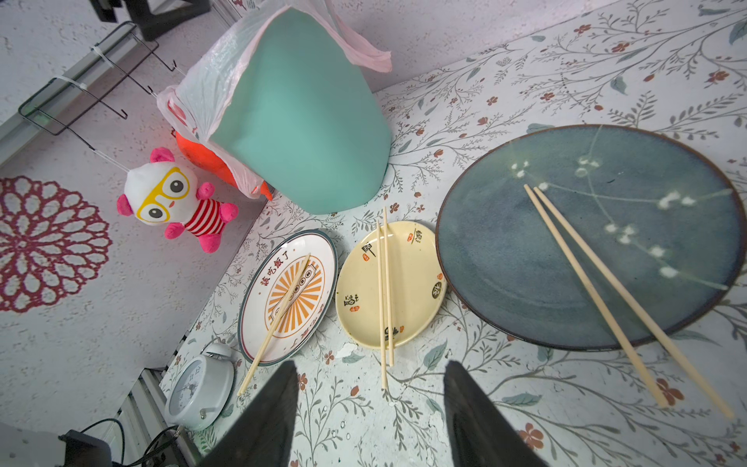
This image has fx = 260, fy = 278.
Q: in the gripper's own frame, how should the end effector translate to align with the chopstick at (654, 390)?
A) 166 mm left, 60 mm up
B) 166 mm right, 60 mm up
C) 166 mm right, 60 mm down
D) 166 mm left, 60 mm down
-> C)
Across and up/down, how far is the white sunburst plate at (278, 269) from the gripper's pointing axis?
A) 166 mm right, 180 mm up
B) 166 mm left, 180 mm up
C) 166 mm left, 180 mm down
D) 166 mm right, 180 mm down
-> C)
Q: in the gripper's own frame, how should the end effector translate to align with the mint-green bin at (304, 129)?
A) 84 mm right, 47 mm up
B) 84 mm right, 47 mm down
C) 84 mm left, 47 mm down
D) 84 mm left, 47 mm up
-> D)
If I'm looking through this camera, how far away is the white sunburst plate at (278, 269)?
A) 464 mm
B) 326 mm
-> A)
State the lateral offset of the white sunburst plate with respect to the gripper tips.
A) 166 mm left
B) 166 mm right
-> A)
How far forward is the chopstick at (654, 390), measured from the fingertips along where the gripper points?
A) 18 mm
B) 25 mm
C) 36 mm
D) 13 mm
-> C)
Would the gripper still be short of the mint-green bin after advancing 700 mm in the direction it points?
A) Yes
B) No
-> B)
